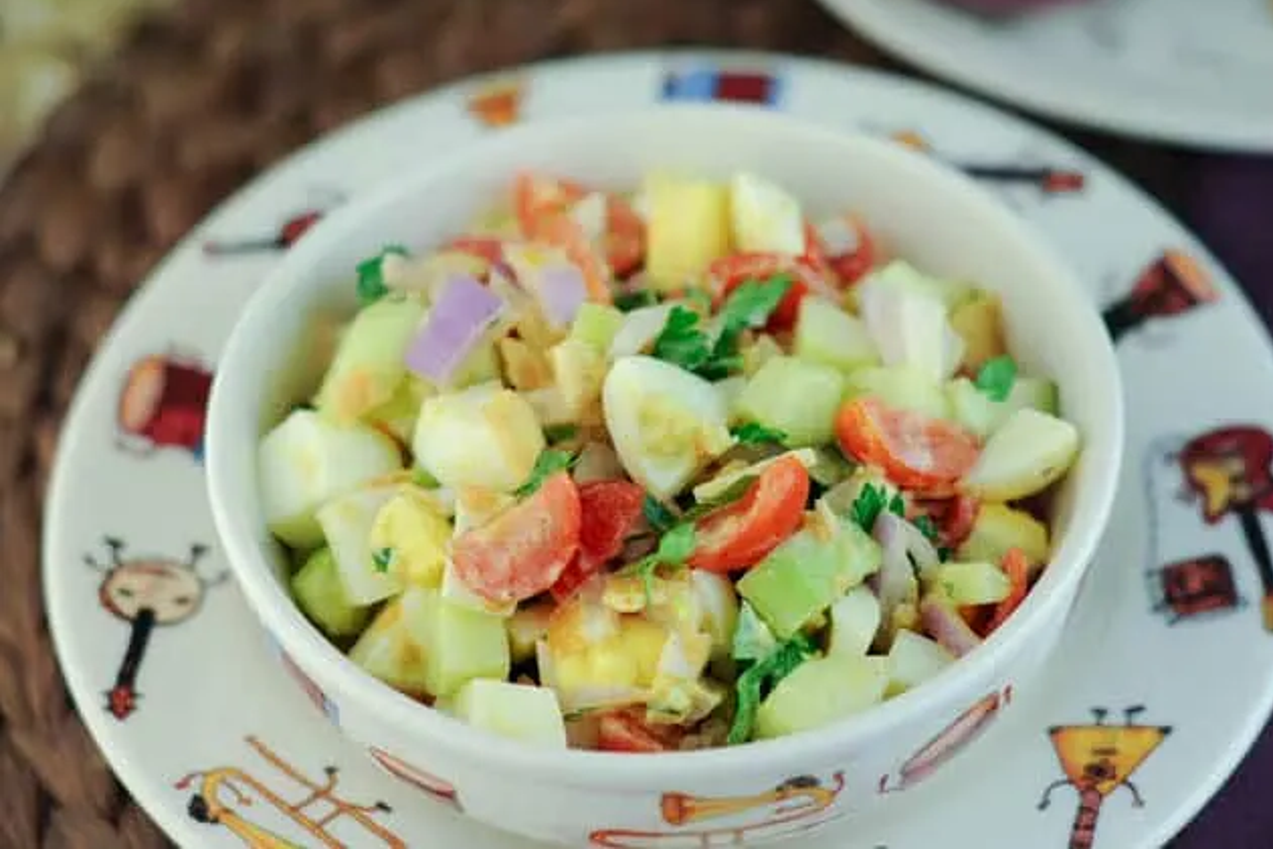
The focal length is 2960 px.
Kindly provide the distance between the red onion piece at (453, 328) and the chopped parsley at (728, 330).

Around 46 mm.

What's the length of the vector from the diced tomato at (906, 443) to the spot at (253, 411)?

Around 108 mm.

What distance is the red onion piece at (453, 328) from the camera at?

Around 494 mm.

